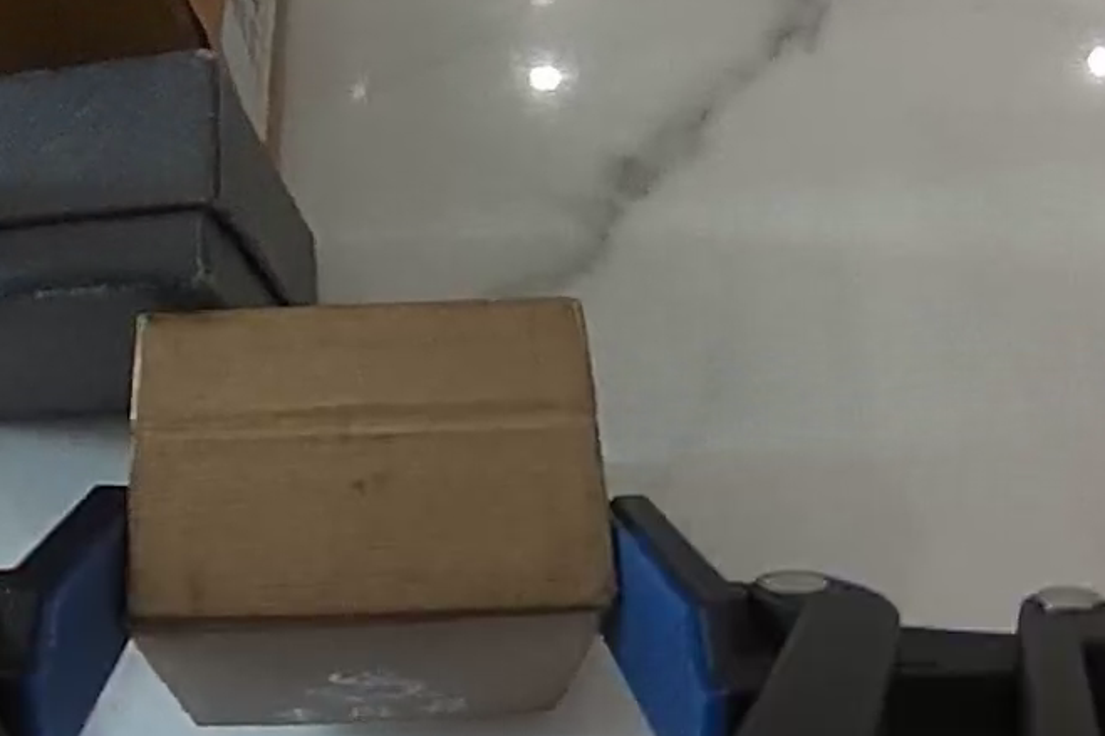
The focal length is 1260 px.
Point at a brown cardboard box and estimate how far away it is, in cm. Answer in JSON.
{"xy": [373, 502], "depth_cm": 13.9}
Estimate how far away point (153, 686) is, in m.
0.201
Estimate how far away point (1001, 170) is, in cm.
23.2
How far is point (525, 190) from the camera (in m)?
0.245
